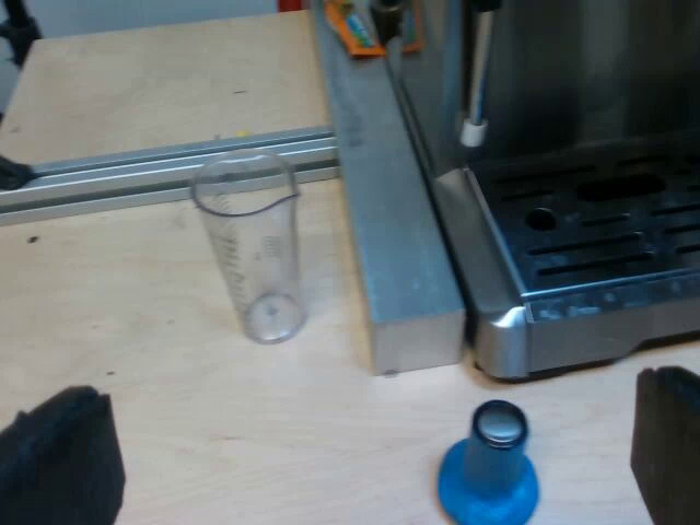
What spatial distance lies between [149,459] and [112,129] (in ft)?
1.049

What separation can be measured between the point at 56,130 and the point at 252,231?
333 millimetres

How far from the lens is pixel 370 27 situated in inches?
21.48

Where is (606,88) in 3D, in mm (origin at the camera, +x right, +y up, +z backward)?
(150, 116, -405)

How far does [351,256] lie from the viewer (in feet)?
1.493

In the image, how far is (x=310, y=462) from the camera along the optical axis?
355mm

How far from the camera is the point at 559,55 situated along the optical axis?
38.4 centimetres

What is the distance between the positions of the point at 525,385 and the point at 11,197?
38.1 centimetres

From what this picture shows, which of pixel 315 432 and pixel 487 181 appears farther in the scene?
pixel 487 181

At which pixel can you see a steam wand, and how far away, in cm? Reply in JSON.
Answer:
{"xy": [476, 77], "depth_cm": 37.3}

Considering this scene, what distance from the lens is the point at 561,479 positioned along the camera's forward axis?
342 millimetres

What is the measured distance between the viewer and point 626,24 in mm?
379

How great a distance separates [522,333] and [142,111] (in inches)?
15.78

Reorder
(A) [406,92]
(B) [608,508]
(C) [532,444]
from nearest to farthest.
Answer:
(B) [608,508] → (C) [532,444] → (A) [406,92]

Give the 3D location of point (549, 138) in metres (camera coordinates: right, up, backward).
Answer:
(0.121, 0.089, -0.422)

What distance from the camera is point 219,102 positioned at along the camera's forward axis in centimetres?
58.5

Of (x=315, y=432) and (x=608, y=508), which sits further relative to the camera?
(x=315, y=432)

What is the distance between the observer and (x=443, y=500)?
12.91 inches
